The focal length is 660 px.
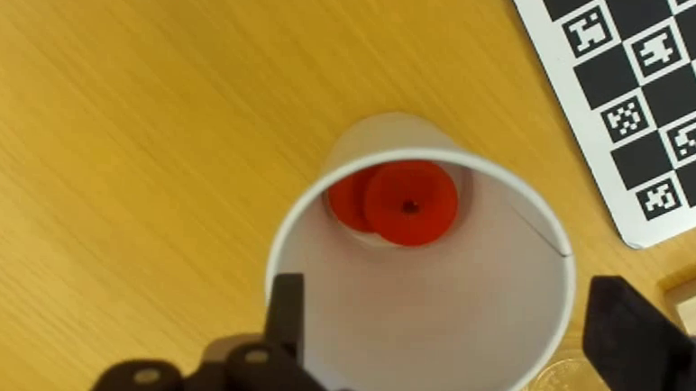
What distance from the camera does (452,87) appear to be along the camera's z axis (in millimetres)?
277

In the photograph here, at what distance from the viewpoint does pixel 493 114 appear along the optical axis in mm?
281

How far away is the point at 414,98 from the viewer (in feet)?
0.915

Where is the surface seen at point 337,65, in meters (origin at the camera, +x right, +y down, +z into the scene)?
(-0.004, -0.053, 0.274)

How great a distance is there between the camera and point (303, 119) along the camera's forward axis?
11.09 inches

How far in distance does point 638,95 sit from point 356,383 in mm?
164

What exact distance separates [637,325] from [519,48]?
0.523 feet

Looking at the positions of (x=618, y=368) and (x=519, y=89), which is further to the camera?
(x=519, y=89)

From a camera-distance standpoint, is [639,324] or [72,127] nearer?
[639,324]

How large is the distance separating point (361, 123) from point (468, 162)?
10.0 centimetres

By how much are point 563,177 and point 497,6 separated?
0.079 metres

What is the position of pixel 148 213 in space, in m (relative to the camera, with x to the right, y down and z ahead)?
(-0.090, 0.008, 0.296)

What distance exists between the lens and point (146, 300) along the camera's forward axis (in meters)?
0.311

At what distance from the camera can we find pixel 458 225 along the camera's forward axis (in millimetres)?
275

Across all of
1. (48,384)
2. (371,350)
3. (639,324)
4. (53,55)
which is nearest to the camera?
(639,324)

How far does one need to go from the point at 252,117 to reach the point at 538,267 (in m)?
0.137

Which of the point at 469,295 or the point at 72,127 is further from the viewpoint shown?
the point at 72,127

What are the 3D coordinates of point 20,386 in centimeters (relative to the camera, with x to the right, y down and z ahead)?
(-16.7, 9.8, 32.8)

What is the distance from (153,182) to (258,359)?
0.191 metres

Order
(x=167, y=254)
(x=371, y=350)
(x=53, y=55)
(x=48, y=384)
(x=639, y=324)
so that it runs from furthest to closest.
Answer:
(x=48, y=384), (x=167, y=254), (x=53, y=55), (x=371, y=350), (x=639, y=324)

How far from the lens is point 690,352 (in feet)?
0.413

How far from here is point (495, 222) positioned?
24.3 cm

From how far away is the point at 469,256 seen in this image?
0.254m
